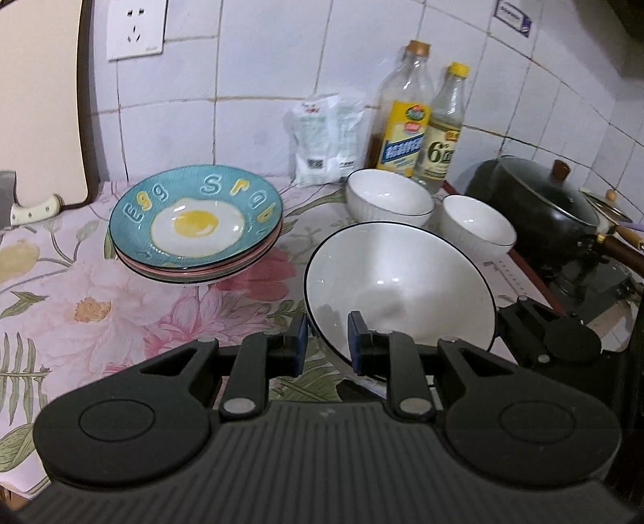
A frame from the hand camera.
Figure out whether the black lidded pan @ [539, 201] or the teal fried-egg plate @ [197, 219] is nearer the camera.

The teal fried-egg plate

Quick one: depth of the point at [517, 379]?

About 6.1 cm

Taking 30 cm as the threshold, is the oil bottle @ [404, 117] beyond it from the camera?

Yep

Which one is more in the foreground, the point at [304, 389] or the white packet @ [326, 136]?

The point at [304, 389]

